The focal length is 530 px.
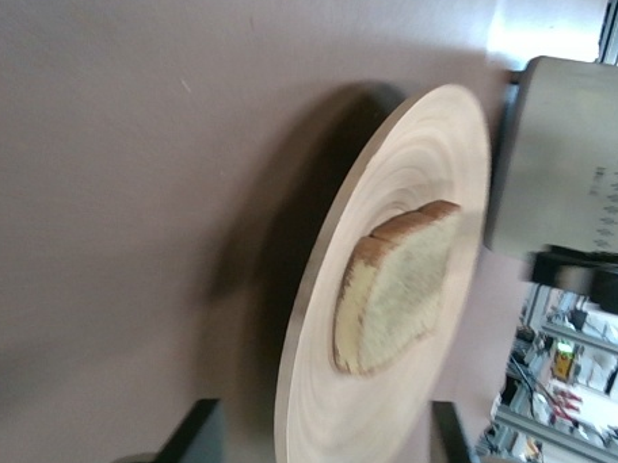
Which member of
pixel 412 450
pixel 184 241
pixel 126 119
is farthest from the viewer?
pixel 412 450

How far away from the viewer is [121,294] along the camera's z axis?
0.191m

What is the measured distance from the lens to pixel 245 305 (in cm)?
25.1

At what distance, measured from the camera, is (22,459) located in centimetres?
17.5

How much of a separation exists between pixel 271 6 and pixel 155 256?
10.9 centimetres

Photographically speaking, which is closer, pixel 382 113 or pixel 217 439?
pixel 217 439

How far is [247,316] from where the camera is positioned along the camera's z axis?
254 millimetres

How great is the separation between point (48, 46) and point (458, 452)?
14.9cm

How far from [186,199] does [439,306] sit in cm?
23.9

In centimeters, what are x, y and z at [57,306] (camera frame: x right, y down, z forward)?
(-7.8, 2.4, 17.1)

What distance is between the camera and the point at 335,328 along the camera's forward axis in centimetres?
27.8

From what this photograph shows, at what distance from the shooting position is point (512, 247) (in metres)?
0.530

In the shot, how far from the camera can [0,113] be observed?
0.143 metres

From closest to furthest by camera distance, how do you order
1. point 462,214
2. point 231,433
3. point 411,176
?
point 231,433, point 411,176, point 462,214

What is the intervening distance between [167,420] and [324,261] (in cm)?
9.6

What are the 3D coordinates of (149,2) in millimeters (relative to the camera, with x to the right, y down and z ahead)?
(-49, -71, 169)

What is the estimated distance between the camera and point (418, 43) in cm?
33.1

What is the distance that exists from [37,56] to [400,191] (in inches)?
7.83

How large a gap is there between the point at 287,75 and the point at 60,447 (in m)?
0.169

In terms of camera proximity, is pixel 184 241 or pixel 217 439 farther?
pixel 184 241

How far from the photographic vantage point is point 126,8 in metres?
0.164

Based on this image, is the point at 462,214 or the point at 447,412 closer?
the point at 447,412

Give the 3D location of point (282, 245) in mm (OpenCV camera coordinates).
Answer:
(-13, 7, 264)
